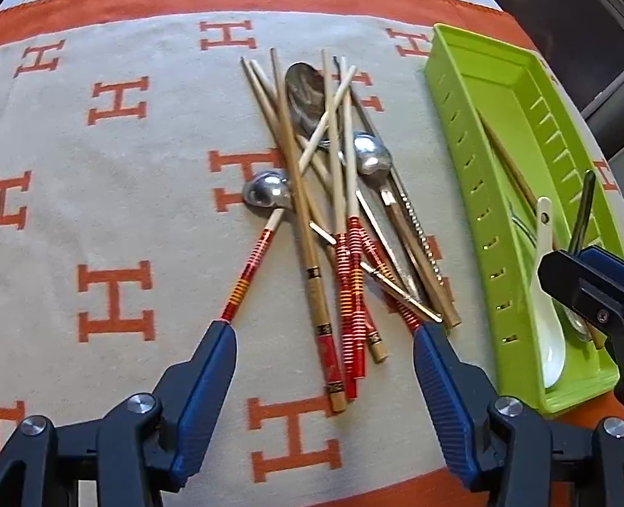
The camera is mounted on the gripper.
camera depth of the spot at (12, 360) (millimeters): 165
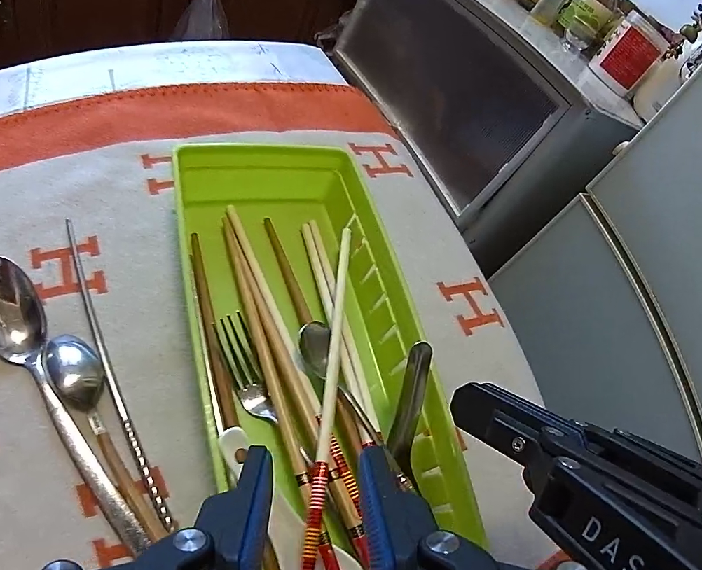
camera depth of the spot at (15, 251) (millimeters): 212
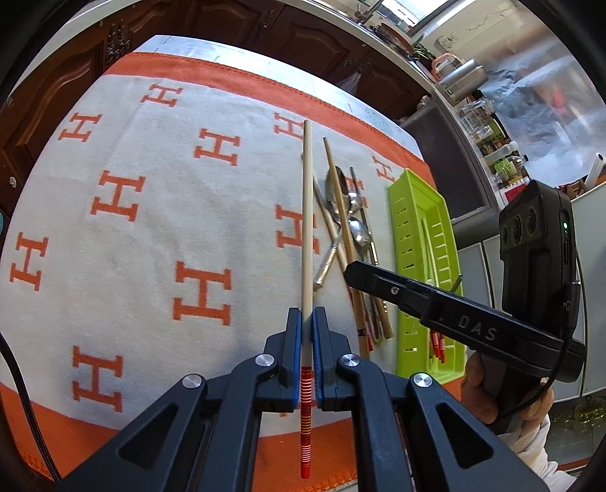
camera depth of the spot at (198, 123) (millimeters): 207
